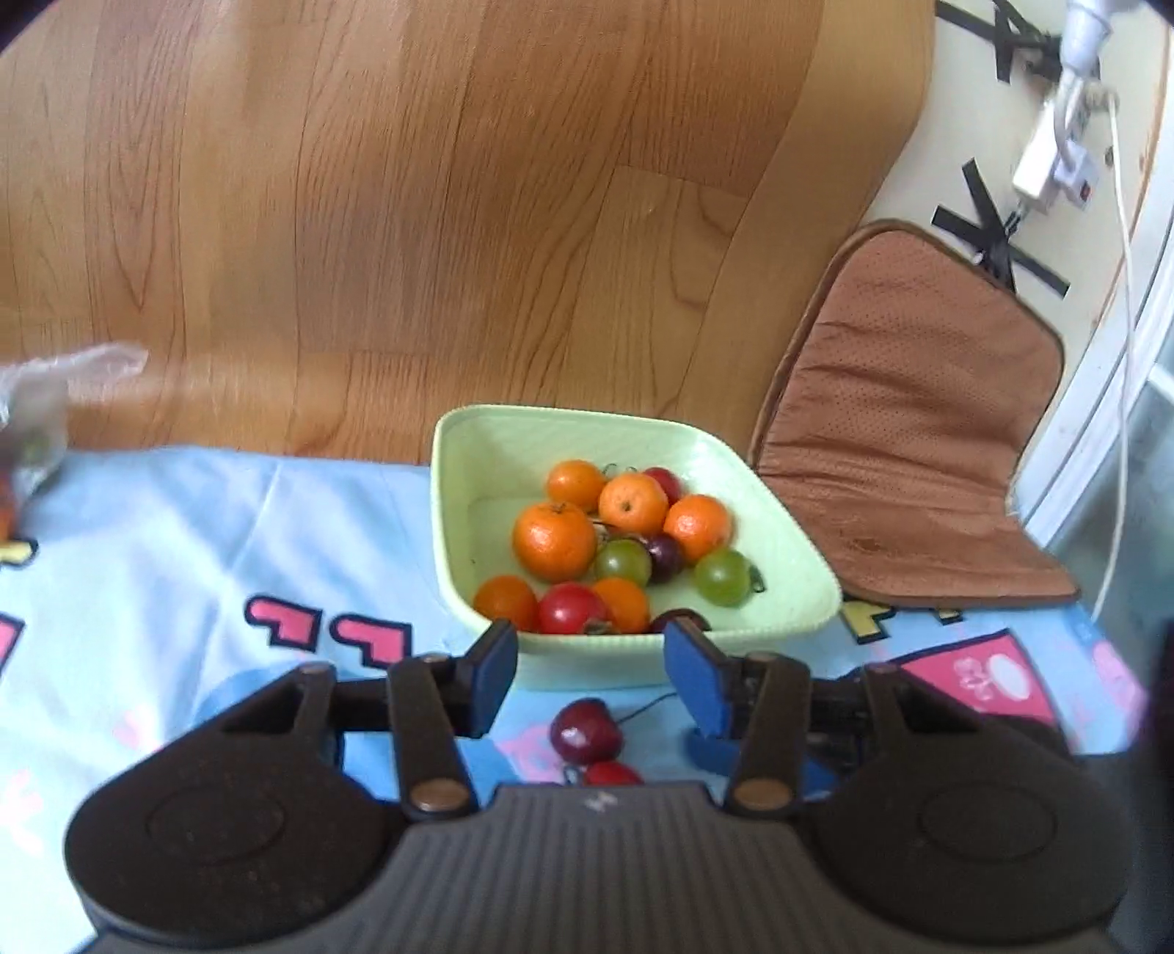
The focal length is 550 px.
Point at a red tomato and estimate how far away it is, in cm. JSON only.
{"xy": [571, 607], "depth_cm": 20.7}
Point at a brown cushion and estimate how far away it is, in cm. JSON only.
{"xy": [918, 441], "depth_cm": 43.8}
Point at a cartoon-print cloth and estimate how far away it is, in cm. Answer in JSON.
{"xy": [184, 558], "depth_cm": 21.0}
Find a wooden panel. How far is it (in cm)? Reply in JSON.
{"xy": [441, 221], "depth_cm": 27.3}
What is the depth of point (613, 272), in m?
0.32
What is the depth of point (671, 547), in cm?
27.7
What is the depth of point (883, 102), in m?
0.24
